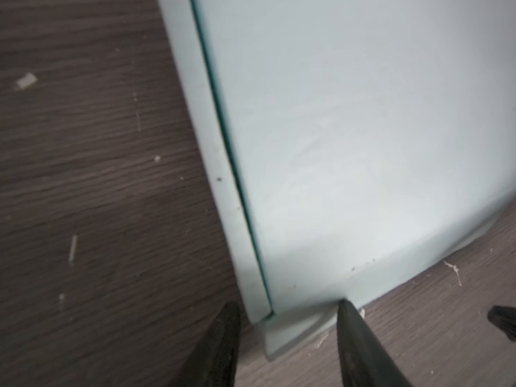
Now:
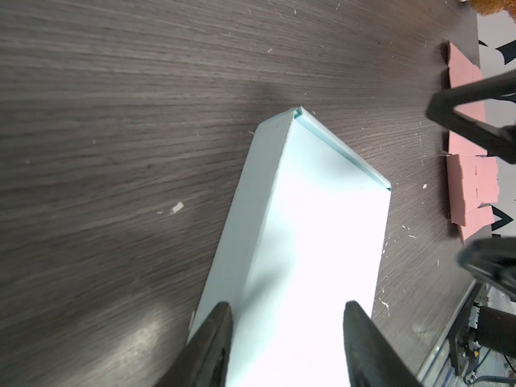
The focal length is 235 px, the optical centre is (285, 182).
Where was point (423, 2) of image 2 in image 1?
out of view
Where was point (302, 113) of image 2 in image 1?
out of view
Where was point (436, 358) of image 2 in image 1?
out of view
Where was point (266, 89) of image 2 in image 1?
out of view
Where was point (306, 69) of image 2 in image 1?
out of view
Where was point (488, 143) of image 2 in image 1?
moved
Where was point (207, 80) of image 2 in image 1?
out of view
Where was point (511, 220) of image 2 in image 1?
out of view
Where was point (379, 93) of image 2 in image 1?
out of view
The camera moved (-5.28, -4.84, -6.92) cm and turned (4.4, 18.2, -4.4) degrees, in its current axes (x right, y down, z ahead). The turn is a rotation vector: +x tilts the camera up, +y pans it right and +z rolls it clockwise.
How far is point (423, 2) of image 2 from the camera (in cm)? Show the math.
In image 1: out of view, so can't triangulate
Depth by eye ≈ 33.5 cm
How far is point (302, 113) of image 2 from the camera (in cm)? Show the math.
In image 1: out of view, so can't triangulate
Depth by eye ≈ 12.2 cm
